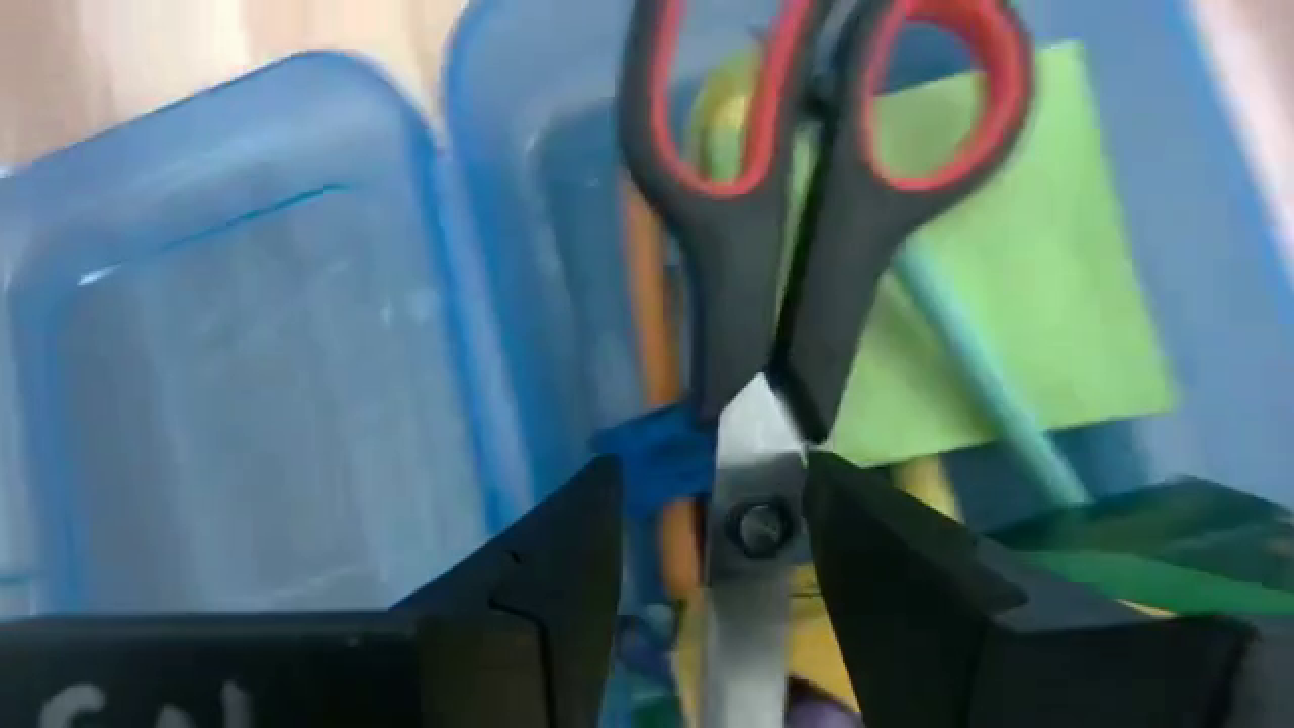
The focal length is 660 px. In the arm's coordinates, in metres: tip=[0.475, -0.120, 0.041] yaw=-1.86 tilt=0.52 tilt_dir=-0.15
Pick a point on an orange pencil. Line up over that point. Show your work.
Orange pencil: pixel (652, 332)
Going straight down, the gripper lands at: (713, 484)
Gap right in the image ≈ -0.013 m
Gap up in the image ≈ 0.032 m
Image right, in the arm's axes = (cos(yaw), sin(yaw)) = (cos(-1.86), sin(-1.86)) = (-0.285, -0.958)
Image up, in the arm's axes = (-sin(yaw), cos(yaw)) = (0.958, -0.285)
Move = gap right * image right + gap up * image up = -0.013 * (-0.285, -0.958) + 0.032 * (0.958, -0.285) = (0.034, 0.003) m
Goal = tip + move = (0.475, -0.120) + (0.034, 0.003) = (0.509, -0.117) m
Length of the move = sqrt(0.034^2 + 0.003^2) = 0.034 m
Lined up to begin with (within 0.02 m)? 0.034 >= 0.02, so no
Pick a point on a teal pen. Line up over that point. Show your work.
Teal pen: pixel (993, 385)
Going straight down, the gripper lands at: (713, 484)
Gap right in the image ≈ 0.054 m
Gap up in the image ≈ 0.018 m
Image right, in the arm's axes = (cos(yaw), sin(yaw)) = (cos(-1.86), sin(-1.86)) = (-0.285, -0.958)
Image up, in the arm's axes = (-sin(yaw), cos(yaw)) = (0.958, -0.285)
Move = gap right * image right + gap up * image up = 0.054 * (-0.285, -0.958) + 0.018 * (0.958, -0.285) = (0.002, -0.057) m
Goal = tip + move = (0.475, -0.120) + (0.002, -0.057) = (0.477, -0.177) m
Length of the move = sqrt(0.002^2 + (-0.057)^2) = 0.057 m
Lined up to begin with (within 0.02 m)? 0.057 >= 0.02, so no
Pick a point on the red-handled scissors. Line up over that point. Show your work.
Red-handled scissors: pixel (736, 267)
Going straight down, the gripper lands at: (713, 484)
Gap right in the image ≈ 0.004 m
Gap up in the image ≈ 0.036 m
Image right, in the arm's axes = (cos(yaw), sin(yaw)) = (cos(-1.86), sin(-1.86)) = (-0.285, -0.958)
Image up, in the arm's axes = (-sin(yaw), cos(yaw)) = (0.958, -0.285)
Move = gap right * image right + gap up * image up = 0.004 * (-0.285, -0.958) + 0.036 * (0.958, -0.285) = (0.033, -0.014) m
Goal = tip + move = (0.475, -0.120) + (0.033, -0.014) = (0.508, -0.134) m
Length of the move = sqrt(0.033^2 + (-0.014)^2) = 0.036 m
Lined up to begin with (within 0.02 m)? 0.036 >= 0.02, so no
